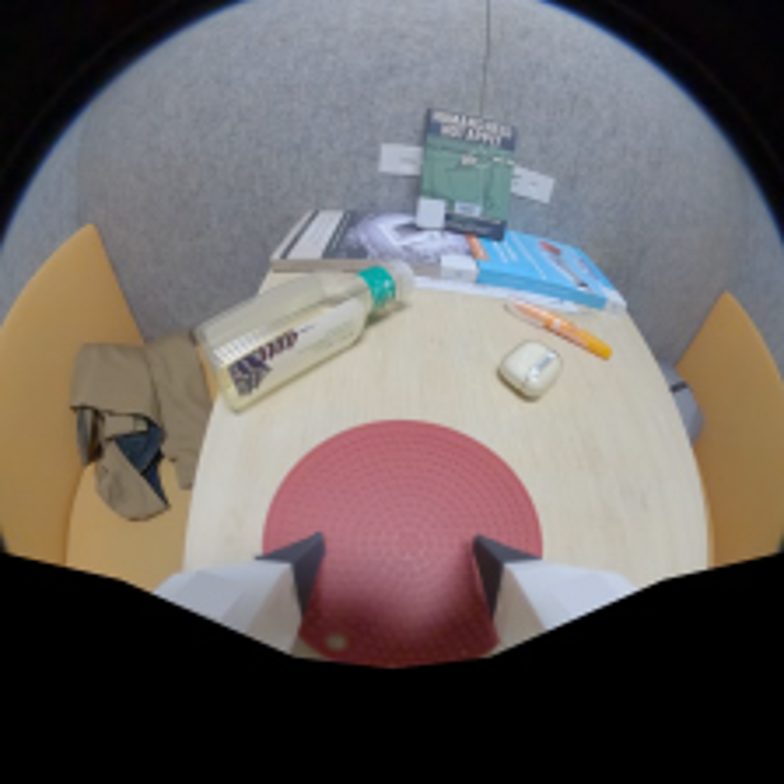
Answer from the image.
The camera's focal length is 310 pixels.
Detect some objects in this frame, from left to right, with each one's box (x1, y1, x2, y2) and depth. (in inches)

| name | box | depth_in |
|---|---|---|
| clear plastic bottle | [196, 262, 413, 410] | 7.4 |
| red round mat | [262, 420, 542, 668] | 7.0 |
| green book | [416, 108, 518, 242] | 13.2 |
| blue book | [472, 231, 626, 312] | 14.7 |
| white earbud case | [500, 343, 564, 399] | 9.1 |
| orange marker | [508, 298, 612, 360] | 12.3 |

